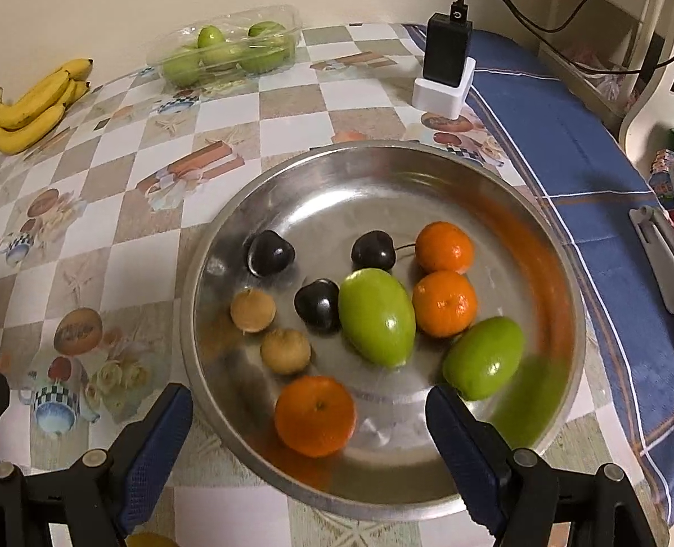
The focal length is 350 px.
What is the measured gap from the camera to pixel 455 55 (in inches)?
10.23

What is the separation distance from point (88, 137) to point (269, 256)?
346 millimetres

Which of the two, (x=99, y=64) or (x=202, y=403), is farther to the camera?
(x=99, y=64)

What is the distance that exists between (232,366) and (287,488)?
77 mm

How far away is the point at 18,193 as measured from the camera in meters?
0.300

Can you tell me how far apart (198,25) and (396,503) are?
0.572 m

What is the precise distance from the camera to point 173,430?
0.087 metres

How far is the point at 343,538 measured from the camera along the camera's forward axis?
5.48 inches

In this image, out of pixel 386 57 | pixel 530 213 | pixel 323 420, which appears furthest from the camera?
pixel 386 57

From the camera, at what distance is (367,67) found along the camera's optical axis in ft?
1.187

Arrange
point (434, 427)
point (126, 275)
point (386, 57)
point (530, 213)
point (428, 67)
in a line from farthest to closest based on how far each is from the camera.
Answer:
point (386, 57) > point (428, 67) > point (126, 275) > point (530, 213) > point (434, 427)

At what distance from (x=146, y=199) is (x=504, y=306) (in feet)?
0.970

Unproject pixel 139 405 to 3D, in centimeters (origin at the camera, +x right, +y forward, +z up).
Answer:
(-12.3, 18.0, -8.2)

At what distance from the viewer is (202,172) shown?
0.912ft

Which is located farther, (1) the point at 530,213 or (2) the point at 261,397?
(1) the point at 530,213

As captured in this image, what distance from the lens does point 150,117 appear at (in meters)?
0.335

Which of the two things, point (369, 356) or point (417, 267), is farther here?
point (417, 267)

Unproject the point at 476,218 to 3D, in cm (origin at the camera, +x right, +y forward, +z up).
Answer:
(10.1, 23.4, 4.0)

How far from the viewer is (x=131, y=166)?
0.959ft

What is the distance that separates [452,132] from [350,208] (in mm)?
142

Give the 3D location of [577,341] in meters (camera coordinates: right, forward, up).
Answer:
(0.140, 0.162, -0.036)

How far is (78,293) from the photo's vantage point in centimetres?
22.2

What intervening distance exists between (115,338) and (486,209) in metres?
0.279
